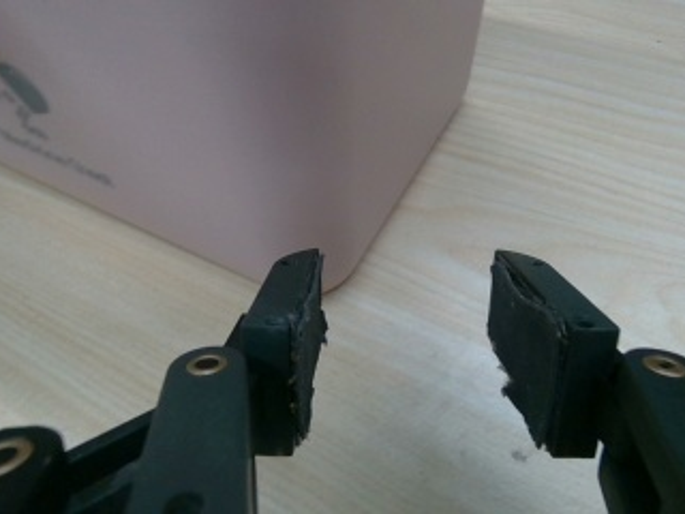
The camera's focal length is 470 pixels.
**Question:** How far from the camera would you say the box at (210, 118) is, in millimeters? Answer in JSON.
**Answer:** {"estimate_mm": 90}

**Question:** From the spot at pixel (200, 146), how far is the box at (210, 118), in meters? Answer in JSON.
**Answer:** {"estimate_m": 0.031}

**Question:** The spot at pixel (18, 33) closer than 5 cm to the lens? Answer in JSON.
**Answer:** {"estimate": false}

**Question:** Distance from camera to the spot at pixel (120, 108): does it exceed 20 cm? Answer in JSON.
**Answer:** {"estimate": false}

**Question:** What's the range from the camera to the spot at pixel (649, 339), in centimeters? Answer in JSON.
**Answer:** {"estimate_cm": 14.8}

